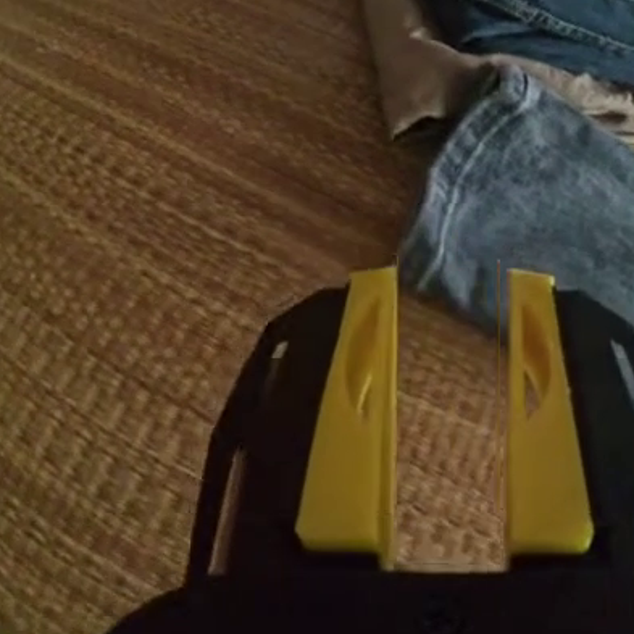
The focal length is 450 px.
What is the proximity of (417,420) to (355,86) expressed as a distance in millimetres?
247

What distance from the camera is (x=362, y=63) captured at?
33.1 cm

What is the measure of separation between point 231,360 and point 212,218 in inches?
3.47

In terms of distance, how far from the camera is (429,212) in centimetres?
26.2

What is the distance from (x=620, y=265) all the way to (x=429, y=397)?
0.17m

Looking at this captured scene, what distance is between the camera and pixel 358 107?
1.040ft

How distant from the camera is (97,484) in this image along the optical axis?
0.757 feet

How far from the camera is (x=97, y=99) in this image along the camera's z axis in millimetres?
304

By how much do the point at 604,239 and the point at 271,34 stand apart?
0.31m

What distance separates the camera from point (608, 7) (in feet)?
0.91

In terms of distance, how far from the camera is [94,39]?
12.71 inches

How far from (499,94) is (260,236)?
176mm

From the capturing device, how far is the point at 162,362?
25.3 cm

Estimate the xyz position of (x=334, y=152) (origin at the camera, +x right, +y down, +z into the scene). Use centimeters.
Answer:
(0.9, -11.2, 30.2)

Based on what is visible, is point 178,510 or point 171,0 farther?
point 171,0

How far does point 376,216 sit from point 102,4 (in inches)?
12.65

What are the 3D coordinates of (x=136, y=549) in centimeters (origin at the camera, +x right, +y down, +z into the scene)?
(-10.0, 11.9, 22.2)

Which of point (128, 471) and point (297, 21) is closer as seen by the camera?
point (128, 471)

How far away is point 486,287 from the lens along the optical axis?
26.4 centimetres

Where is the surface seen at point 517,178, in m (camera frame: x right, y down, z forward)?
(0.128, -0.091, 0.269)
